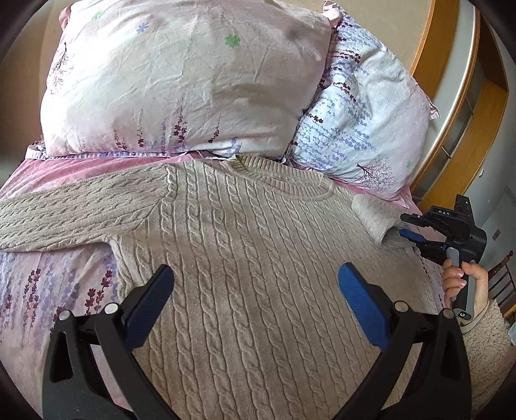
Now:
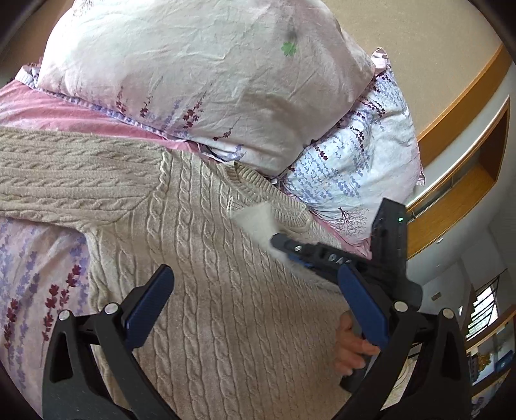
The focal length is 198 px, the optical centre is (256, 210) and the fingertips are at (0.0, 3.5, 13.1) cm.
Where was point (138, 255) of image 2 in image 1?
[152, 247]
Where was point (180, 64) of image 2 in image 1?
[151, 94]
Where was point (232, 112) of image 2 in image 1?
[211, 113]
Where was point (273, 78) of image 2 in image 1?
[231, 70]
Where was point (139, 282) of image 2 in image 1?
[154, 267]
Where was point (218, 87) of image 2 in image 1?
[189, 98]
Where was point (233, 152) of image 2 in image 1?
[230, 147]
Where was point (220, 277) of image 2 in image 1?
[234, 254]
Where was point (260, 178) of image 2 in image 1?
[267, 161]
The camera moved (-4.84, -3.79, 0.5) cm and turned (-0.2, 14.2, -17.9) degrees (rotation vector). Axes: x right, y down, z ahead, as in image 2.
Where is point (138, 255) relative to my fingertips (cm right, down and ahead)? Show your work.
In image 1: (152, 247)
Lens distortion: significant, but it mostly cancels in the depth
With the camera's turn undone = (152, 247) rotated by (0.2, -14.2, 17.9) degrees = (71, 204)
Parallax in x = 71 - 138 = -67 px
Pixels from centre = 71 - 256 = -185 px
Depth = (focal length × move right - pixels from centre × move ahead) / parallax = (198 × (-4.84) - (-185) × 0.5) / (-67) = (-958.32 - (-92.5)) / (-67) = -865.82 / (-67) = 12.9 cm
Right of the camera ≈ -9.0 cm
Down from the camera ≈ 3.4 cm
From the fingertips = (right, down, depth) - fingertips = (-9.0, 3.4, 12.9) - (0.0, 3.5, 13.1) = (-9.0, -0.1, -0.2) cm
Is that point where the fingertips would close? no
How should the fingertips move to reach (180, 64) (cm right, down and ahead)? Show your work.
In image 1: (151, 94)
Lens distortion: significant, but it mostly cancels in the depth
With the camera's turn undone = (151, 94) rotated by (0.2, -14.2, 17.9) degrees = (129, 35)
Parallax in x = 129 - 180 = -51 px
Pixels from centre = 129 - 256 = -127 px
Depth = (focal length × move right - pixels from centre × move ahead) / parallax = (198 × (-4.84) - (-127) × 0.5) / (-51) = (-958.32 - (-63.5)) / (-51) = -894.82 / (-51) = 17.5 cm
Right of the camera ≈ -9.1 cm
Down from the camera ≈ -17.5 cm
From the fingertips = (right, down, depth) - fingertips = (-9.1, -17.5, 17.5) - (0.0, 3.5, 13.1) = (-9.1, -21.0, 4.4) cm
Is that point where the fingertips would close? no
